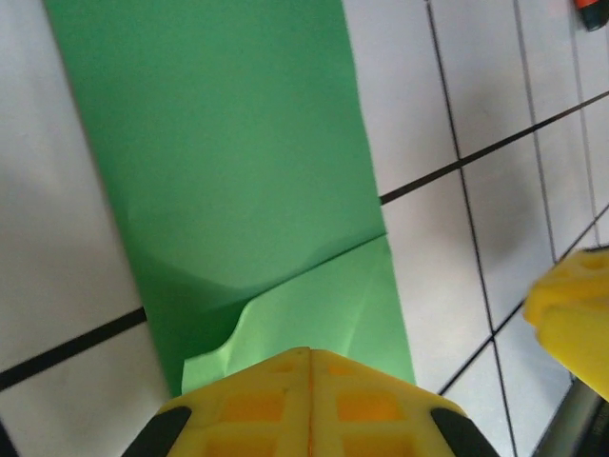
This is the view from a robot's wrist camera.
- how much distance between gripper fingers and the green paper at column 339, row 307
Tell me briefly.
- I'd put it at 0.048 m.
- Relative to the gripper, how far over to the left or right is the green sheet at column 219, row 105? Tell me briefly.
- Probably 0.026 m to the left.
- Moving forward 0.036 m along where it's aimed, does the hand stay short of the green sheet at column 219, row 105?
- yes
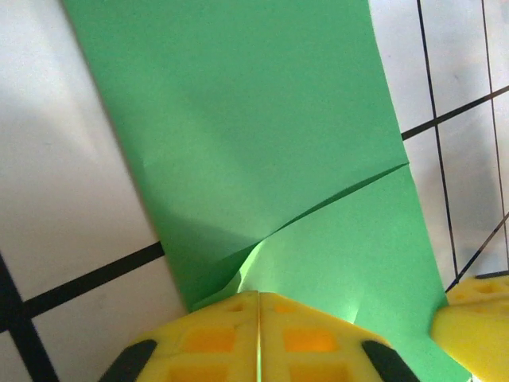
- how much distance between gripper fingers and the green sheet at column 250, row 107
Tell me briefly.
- I'd put it at 0.061 m.
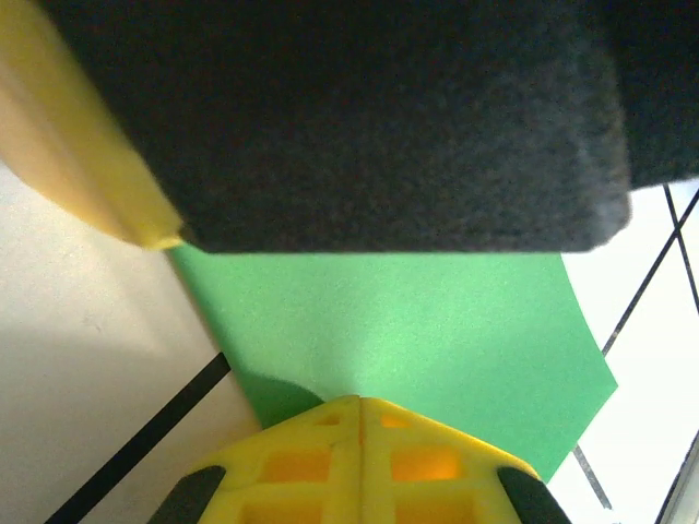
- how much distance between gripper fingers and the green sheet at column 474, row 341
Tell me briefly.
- I'd put it at 0.041 m.
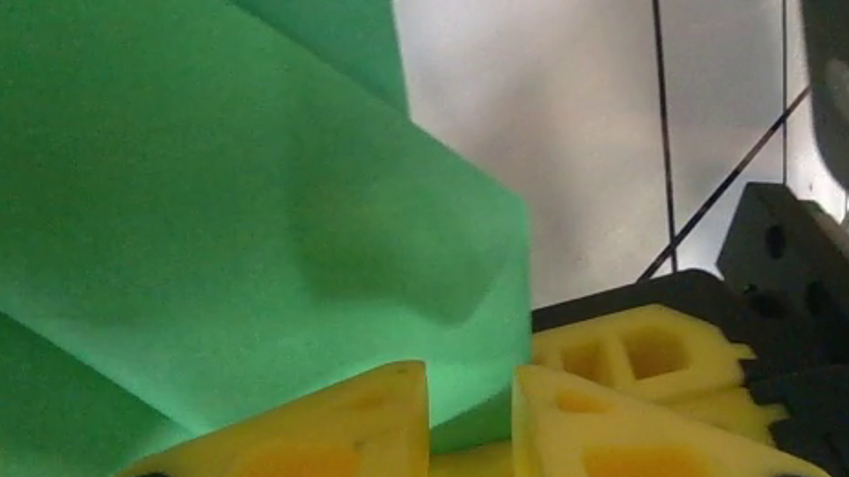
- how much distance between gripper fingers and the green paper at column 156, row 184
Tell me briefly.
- I'd put it at 0.047 m.
